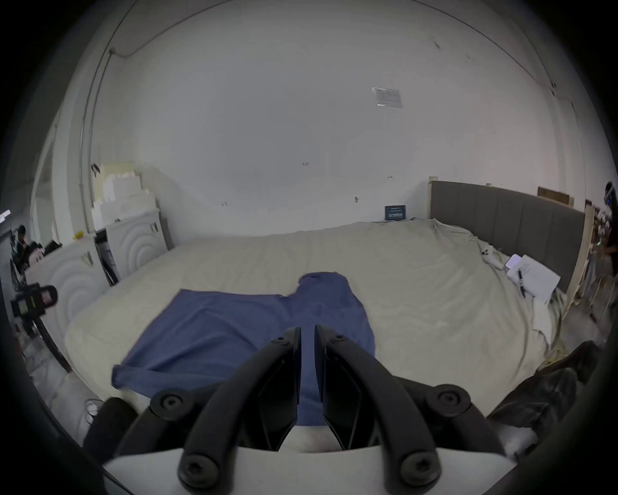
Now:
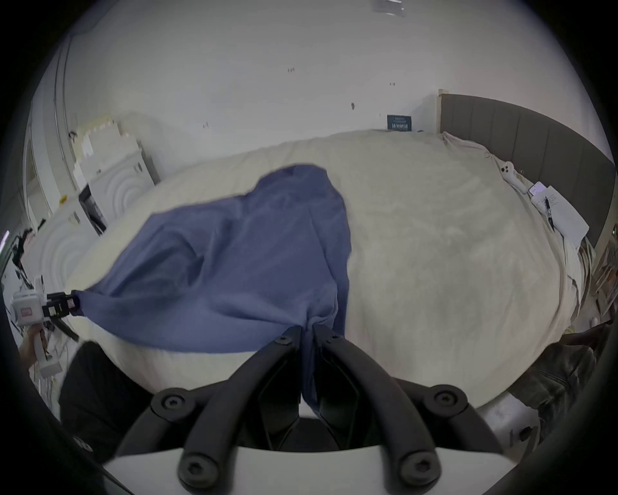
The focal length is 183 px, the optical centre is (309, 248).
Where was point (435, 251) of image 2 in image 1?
[427, 341]
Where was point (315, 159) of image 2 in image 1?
[333, 260]
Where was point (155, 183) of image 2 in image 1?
[169, 247]
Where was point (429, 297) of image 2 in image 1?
[424, 371]
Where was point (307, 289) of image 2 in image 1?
hidden
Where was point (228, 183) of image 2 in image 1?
[259, 277]
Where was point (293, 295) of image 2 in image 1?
hidden
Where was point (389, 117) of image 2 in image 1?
[387, 208]
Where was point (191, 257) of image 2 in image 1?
[249, 348]
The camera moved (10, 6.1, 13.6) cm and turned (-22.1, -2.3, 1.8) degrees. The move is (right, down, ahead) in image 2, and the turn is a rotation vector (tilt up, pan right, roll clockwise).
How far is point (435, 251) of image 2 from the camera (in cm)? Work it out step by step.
Same point in image 1: (427, 341)
Lens distortion: too large to triangulate
Depth by eye ≈ 22.1 cm
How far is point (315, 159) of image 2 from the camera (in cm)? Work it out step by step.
Same point in image 1: (333, 260)
Lens distortion: too large to triangulate
Depth by eye ≈ 57.3 cm
